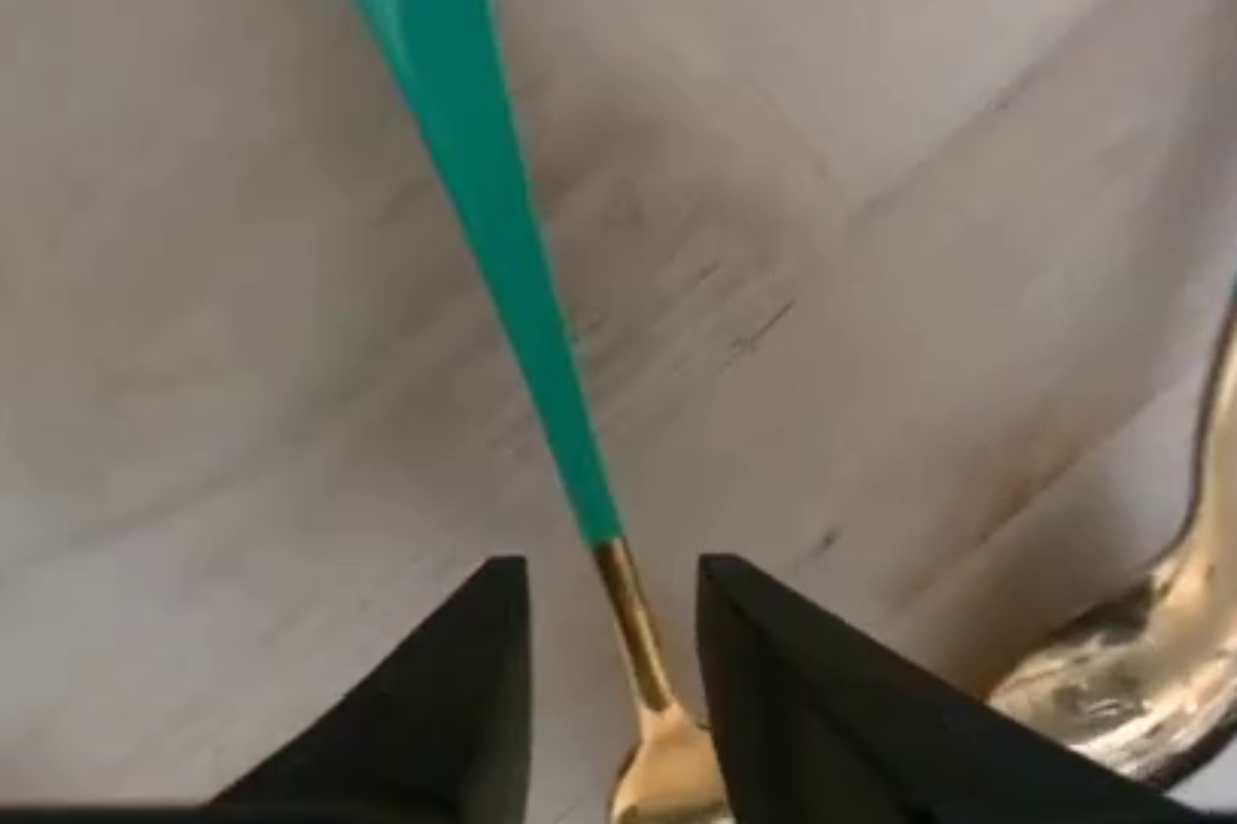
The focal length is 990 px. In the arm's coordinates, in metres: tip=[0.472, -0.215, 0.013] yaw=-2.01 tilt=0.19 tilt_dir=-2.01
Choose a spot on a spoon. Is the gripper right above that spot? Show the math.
Spoon: pixel (1235, 478)
Spot straight below the gripper: (576, 546)
Gap right in the picture ≈ 0.085 m
Gap up in the picture ≈ 0.006 m
Picture right, in the arm's axes = (cos(yaw), sin(yaw)) = (cos(-2.01), sin(-2.01)) = (-0.425, -0.905)
Picture up, in the arm's axes = (-sin(yaw), cos(yaw)) = (0.905, -0.425)
Move = gap right × picture right + gap up × picture up = 0.085 × (-0.425, -0.905) + 0.006 × (0.905, -0.425) = (-0.031, -0.079) m
Target = tip + move = (0.472, -0.215) + (-0.031, -0.079) = (0.441, -0.294) m
Length of the move = √((-0.031)² + (-0.079)²) = 0.085 m
Lined up (within 0.02 m)? 0.085 ≥ 0.02, so no
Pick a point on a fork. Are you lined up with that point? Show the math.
Fork: pixel (557, 408)
Spot straight below the gripper: (576, 546)
Gap right in the picture ≈ -0.004 m
Gap up in the picture ≈ 0.020 m
Picture right, in the arm's axes = (cos(yaw), sin(yaw)) = (cos(-2.01), sin(-2.01)) = (-0.425, -0.905)
Picture up, in the arm's axes = (-sin(yaw), cos(yaw)) = (0.905, -0.425)
Move = gap right × picture right + gap up × picture up = -0.004 × (-0.425, -0.905) + 0.020 × (0.905, -0.425) = (0.020, -0.005) m
Target = tip + move = (0.472, -0.215) + (0.020, -0.005) = (0.492, -0.220) m
Length of the move = √(0.020² + (-0.005)²) = 0.021 m
Lined up (within 0.02 m)? 0.021 ≥ 0.02, so no
